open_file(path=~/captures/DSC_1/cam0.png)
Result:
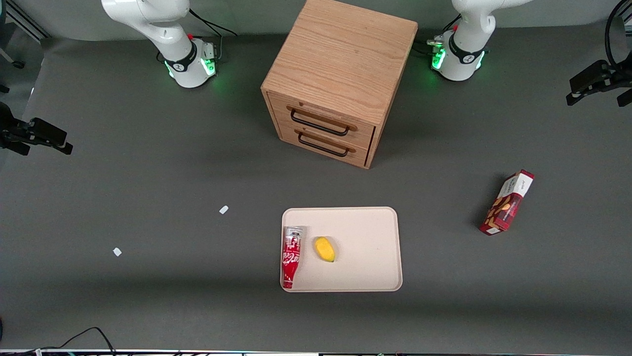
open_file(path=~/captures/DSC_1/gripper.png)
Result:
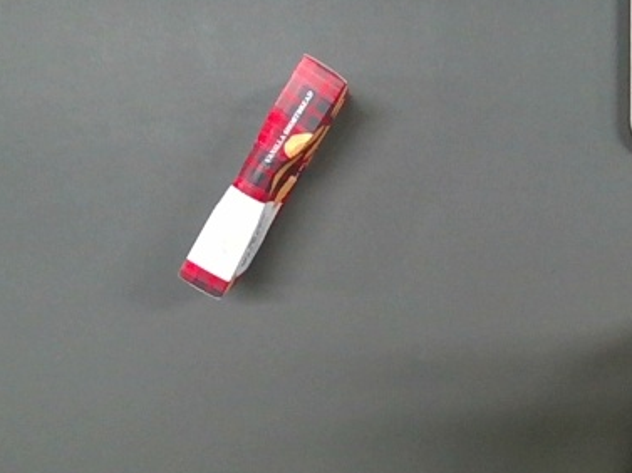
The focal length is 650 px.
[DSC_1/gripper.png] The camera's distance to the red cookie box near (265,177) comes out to 525 mm.
